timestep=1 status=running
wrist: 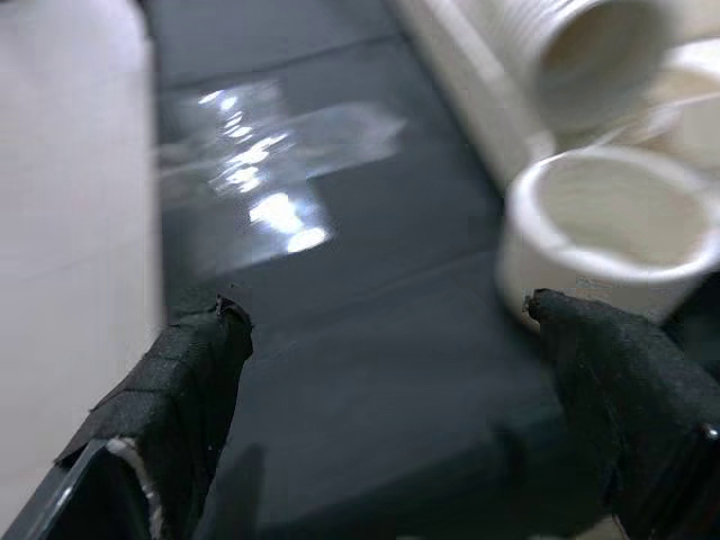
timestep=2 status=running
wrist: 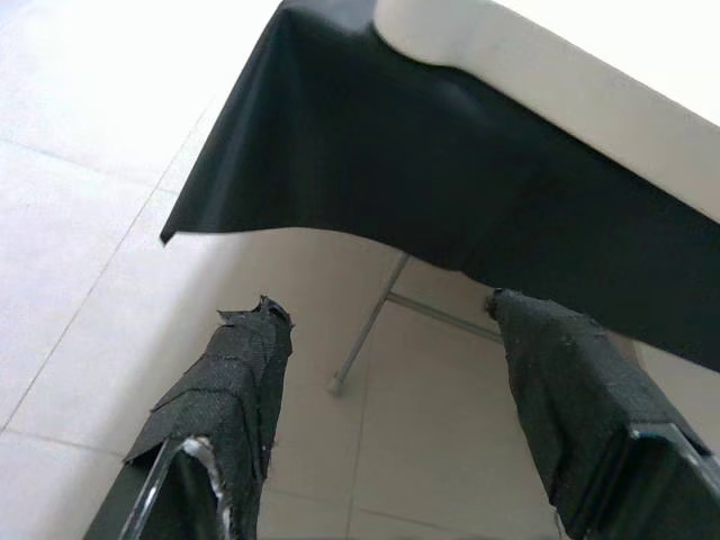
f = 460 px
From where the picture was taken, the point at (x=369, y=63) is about 213 mm away.
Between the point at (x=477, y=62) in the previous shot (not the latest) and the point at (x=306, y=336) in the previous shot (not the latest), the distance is 199 mm.
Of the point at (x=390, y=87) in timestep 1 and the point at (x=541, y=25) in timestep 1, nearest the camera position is the point at (x=541, y=25) in timestep 1.
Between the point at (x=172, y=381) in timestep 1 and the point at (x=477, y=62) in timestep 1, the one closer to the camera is the point at (x=172, y=381) in timestep 1.
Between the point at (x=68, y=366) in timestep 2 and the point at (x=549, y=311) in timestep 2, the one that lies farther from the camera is the point at (x=68, y=366) in timestep 2.
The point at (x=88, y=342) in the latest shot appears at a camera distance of 786 mm.
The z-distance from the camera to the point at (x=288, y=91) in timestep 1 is 303 mm.
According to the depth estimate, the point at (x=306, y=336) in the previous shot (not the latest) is 181 mm from the camera.
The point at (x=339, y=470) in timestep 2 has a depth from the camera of 799 mm.
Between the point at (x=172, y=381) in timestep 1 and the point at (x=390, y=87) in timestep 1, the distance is 266 mm.
